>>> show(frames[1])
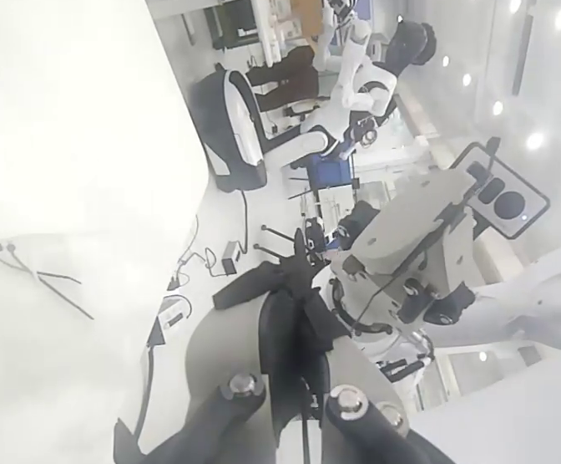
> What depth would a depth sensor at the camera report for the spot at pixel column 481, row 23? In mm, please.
5573 millimetres.
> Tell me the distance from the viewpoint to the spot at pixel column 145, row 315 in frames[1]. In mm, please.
Looks like 425 millimetres.
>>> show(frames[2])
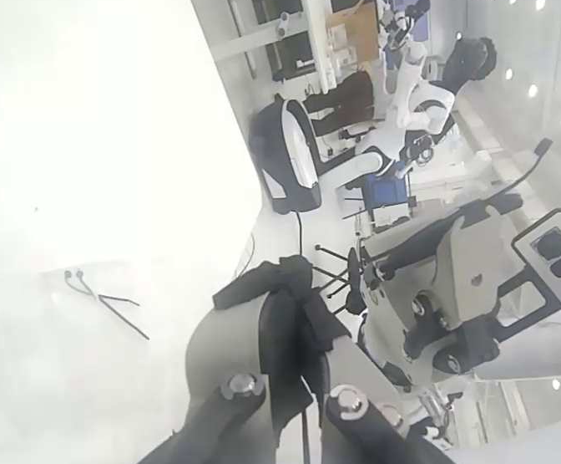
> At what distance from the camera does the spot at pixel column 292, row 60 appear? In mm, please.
Close to 3183 millimetres.
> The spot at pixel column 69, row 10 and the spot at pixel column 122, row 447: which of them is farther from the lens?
It would be the spot at pixel column 69, row 10.
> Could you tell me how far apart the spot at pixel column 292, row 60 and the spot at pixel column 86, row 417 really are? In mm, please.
They're about 3233 millimetres apart.
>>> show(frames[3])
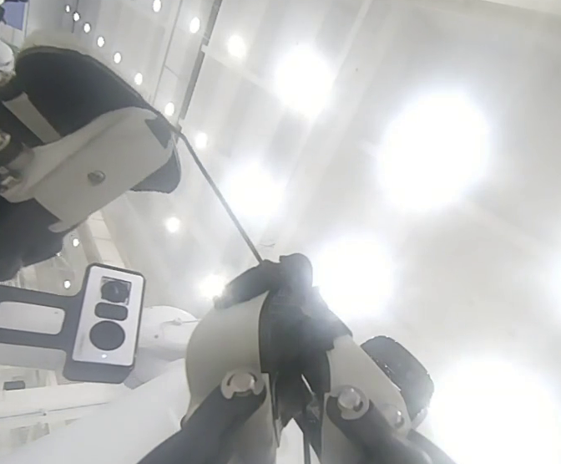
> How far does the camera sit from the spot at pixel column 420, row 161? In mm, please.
4123 millimetres or so.
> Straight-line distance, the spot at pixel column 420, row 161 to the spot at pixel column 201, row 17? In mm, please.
Best guess: 3728 millimetres.
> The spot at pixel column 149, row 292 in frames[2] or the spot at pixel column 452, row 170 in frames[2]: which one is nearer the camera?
The spot at pixel column 149, row 292 in frames[2] is in front.
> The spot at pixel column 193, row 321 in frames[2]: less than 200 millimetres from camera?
no
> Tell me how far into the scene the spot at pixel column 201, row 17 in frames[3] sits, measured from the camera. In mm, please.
Somewhere near 5861 millimetres.
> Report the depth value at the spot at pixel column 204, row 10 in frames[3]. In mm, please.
I'd estimate 5855 millimetres.
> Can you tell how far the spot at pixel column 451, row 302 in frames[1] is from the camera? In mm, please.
Around 177 millimetres.
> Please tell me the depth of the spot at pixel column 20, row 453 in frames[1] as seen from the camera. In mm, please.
Looks like 248 millimetres.
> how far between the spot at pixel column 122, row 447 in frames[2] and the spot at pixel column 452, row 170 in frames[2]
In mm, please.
That's roughly 5940 millimetres.
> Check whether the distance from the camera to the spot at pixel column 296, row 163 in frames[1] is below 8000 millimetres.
yes
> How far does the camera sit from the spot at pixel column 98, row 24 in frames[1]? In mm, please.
It's 481 millimetres away.
